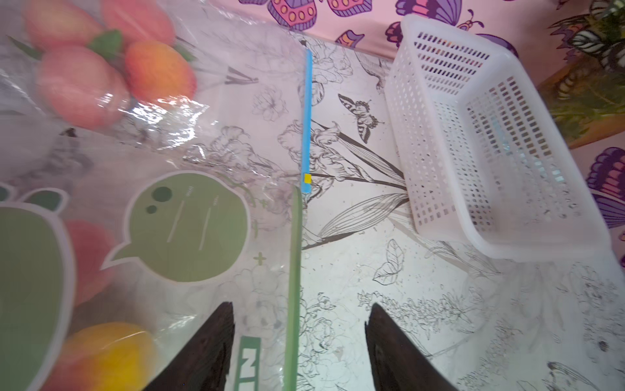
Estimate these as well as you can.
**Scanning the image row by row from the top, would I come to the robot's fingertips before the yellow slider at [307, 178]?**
no

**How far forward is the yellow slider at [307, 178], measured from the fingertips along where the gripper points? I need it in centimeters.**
about 21.8 centimeters

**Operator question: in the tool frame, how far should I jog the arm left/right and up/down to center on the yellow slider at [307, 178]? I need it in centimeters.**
0.7 centimeters right; 3.5 centimeters down

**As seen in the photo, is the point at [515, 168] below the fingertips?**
no

